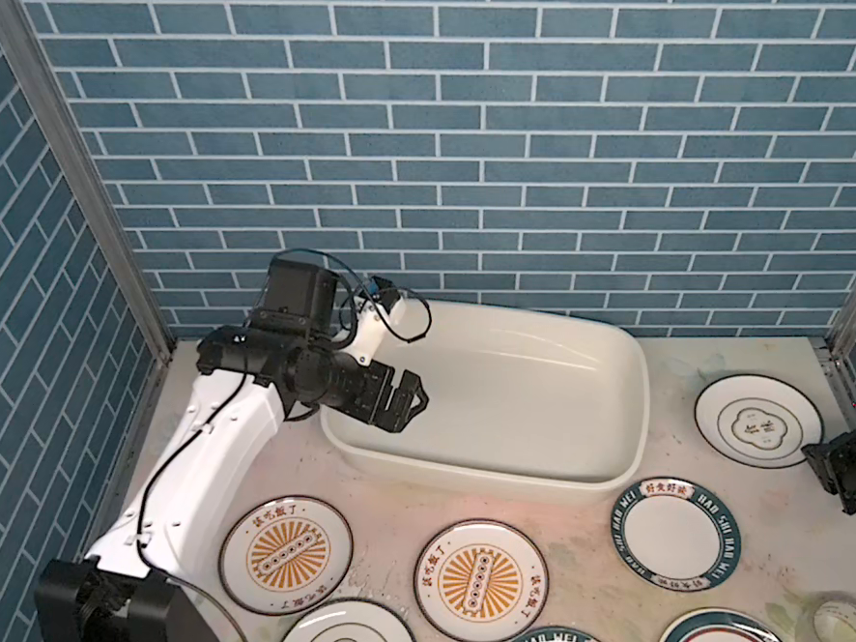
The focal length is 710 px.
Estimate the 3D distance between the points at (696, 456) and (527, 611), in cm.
37.1
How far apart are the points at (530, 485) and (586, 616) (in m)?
0.183
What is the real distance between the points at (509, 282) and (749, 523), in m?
0.527
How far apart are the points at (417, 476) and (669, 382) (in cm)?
47.6
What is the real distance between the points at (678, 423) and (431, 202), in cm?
52.1
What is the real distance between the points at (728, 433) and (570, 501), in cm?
25.2
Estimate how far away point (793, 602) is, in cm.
93.9
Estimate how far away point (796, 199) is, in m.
1.058
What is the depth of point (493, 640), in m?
0.885
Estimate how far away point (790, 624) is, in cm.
92.0
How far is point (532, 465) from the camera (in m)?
1.067
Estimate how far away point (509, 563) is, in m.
0.962
